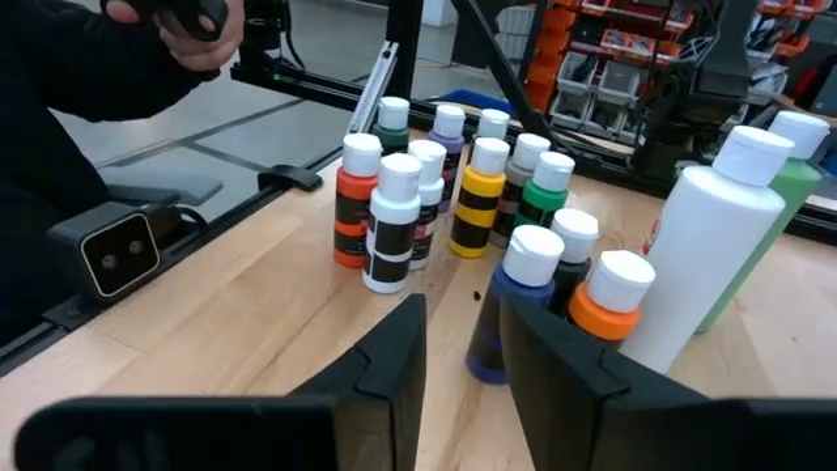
1. Any idea how wide the white cap at <536, 246> is? Measure in cm.
Roughly 2.4 centimetres.
2. The small orange paint bottle at <603, 312> — depth? Measure in cm.
Roughly 21.2 centimetres.
